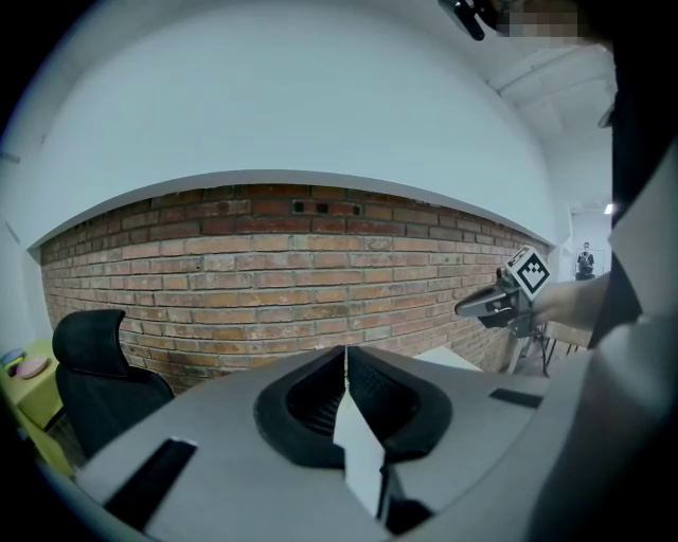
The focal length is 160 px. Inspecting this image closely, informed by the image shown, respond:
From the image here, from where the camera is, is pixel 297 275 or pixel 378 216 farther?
pixel 378 216

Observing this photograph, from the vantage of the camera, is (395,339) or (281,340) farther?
(395,339)

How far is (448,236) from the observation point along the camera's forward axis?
0.664m

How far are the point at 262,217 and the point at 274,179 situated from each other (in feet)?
0.426

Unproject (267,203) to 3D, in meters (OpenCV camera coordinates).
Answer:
(-0.235, -0.211, 0.460)

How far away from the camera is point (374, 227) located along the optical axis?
1.840ft

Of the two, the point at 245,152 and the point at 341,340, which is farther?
the point at 341,340

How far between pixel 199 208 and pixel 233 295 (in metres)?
0.313

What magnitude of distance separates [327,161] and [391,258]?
399 mm

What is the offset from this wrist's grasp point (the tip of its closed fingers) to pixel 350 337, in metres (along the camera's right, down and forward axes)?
(0.024, 0.201, 0.466)

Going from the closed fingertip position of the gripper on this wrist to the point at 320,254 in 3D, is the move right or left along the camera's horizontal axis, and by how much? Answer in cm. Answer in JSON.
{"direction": "left", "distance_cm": 7.7}

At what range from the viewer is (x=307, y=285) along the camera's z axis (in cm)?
51.9

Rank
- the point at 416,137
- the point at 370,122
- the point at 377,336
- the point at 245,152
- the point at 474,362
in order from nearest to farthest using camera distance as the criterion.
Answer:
the point at 245,152 → the point at 370,122 → the point at 416,137 → the point at 377,336 → the point at 474,362

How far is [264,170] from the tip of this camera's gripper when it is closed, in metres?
0.414

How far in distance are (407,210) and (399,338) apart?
0.539 m

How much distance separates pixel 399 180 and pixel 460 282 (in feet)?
2.050

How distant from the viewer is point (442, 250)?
65.9cm

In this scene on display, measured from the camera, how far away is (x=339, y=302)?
1.814 feet

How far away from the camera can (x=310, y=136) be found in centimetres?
33.6

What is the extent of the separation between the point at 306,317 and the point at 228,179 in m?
0.482

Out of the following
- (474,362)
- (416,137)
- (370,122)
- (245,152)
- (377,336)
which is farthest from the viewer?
(474,362)

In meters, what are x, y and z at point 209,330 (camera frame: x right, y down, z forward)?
(-0.459, 0.211, 0.441)

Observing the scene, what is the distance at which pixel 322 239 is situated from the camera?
51.8 centimetres

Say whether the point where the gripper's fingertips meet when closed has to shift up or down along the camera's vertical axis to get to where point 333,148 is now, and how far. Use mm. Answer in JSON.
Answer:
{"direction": "up", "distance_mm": 368}

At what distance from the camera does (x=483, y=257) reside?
762 mm

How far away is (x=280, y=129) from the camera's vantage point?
1.028 ft

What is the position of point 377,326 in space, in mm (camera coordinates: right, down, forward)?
(143, 224, 603)
